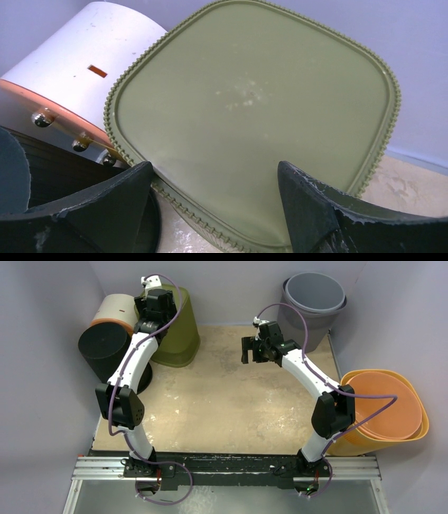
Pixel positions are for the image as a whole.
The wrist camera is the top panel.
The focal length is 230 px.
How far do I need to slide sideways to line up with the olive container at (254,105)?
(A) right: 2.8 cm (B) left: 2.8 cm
(A) right: 2.8 cm
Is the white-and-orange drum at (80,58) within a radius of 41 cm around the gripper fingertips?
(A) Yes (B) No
(A) Yes
